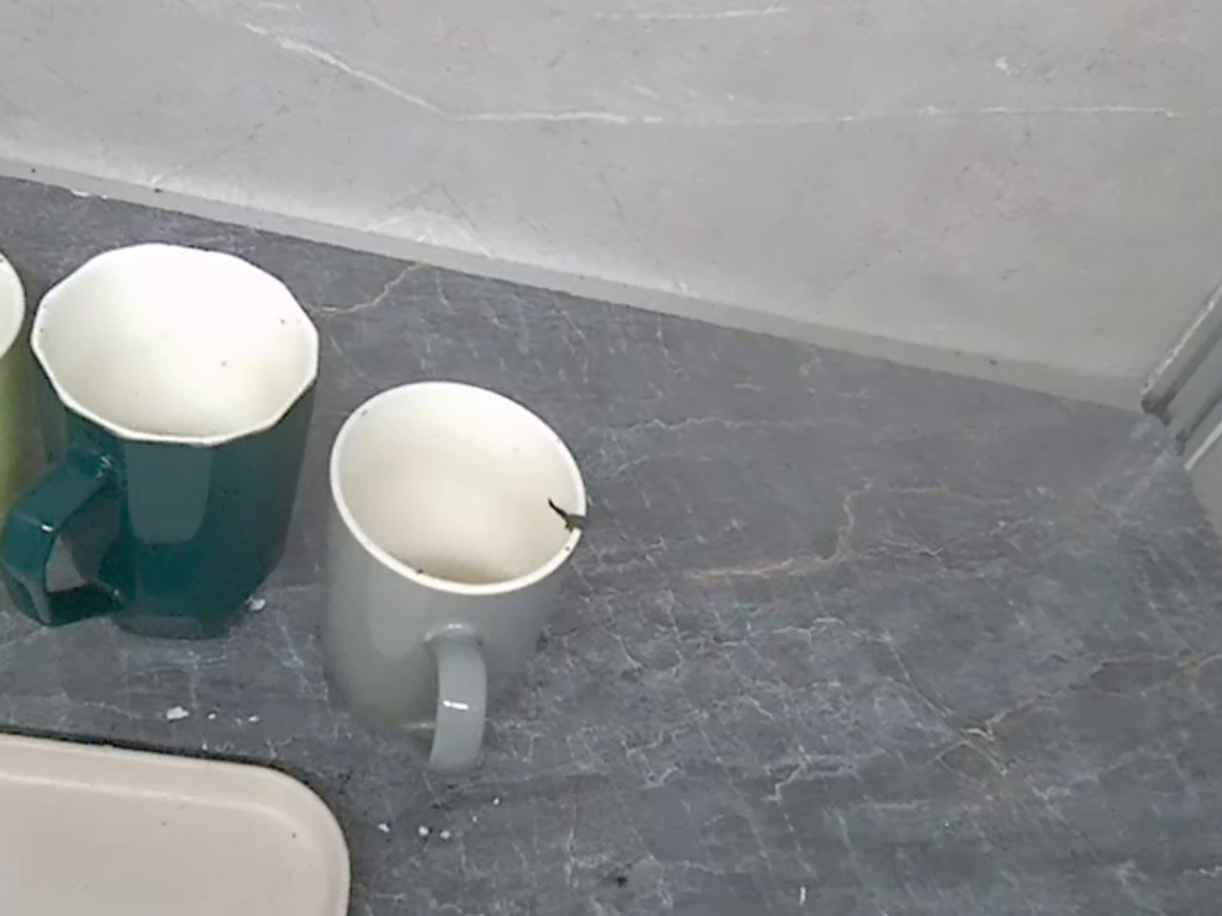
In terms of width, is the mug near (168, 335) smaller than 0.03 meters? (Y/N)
N
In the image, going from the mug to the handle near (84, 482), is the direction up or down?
down
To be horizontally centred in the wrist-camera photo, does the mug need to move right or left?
right
